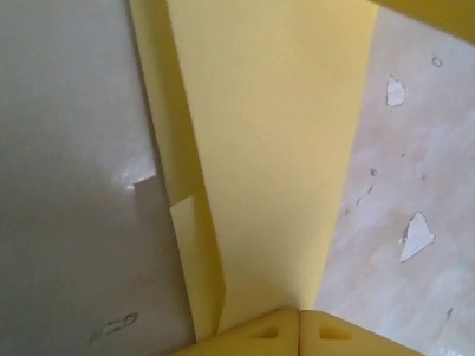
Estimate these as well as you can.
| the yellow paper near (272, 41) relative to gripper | 4 millimetres to the left, then 57 millimetres up, then 3 millimetres forward. |
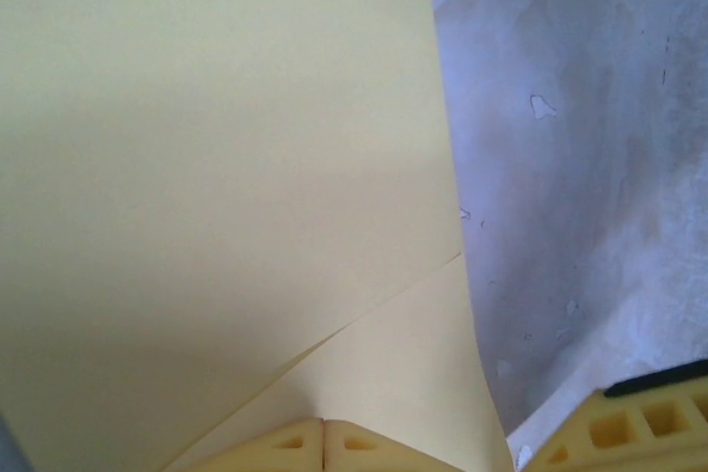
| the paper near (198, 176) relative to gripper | 20 millimetres to the left, then 53 millimetres up, then 4 millimetres forward. |
